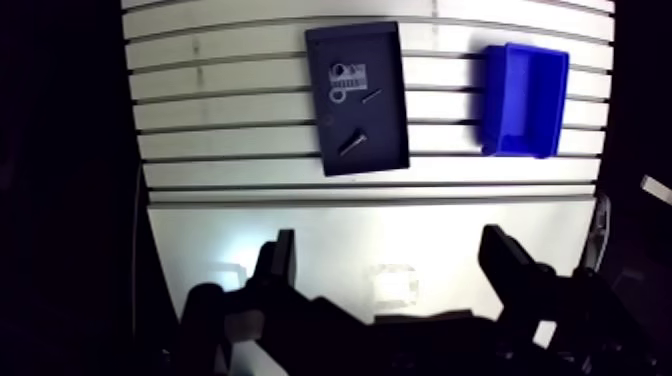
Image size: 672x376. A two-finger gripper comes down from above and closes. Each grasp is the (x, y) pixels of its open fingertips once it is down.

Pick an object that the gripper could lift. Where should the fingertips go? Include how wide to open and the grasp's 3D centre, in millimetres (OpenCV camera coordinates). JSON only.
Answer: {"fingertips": [[348, 12], [359, 48]], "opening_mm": 54, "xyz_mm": [45, -222, 494]}

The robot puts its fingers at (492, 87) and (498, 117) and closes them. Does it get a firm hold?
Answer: No

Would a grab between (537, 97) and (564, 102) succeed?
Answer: Yes

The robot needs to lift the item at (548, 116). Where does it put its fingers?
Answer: [[480, 86], [512, 83]]

